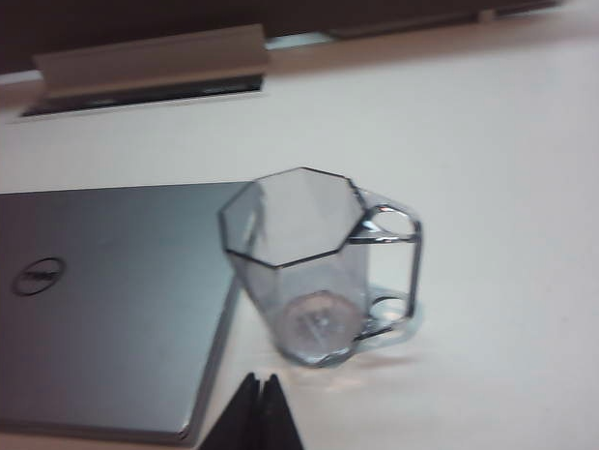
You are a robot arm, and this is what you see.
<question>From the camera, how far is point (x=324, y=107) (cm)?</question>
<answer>Roughly 52.6 centimeters from the viewpoint.</answer>
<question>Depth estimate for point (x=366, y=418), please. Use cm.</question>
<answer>That's 24.9 centimeters.</answer>
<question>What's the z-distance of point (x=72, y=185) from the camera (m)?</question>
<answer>Close to 0.484 meters.</answer>
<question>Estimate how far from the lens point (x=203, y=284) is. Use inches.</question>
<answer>About 12.4 inches.</answer>
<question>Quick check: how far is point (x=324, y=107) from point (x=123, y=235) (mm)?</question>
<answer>About 278 millimeters, straight-line.</answer>
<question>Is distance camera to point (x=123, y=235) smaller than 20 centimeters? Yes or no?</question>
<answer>no</answer>
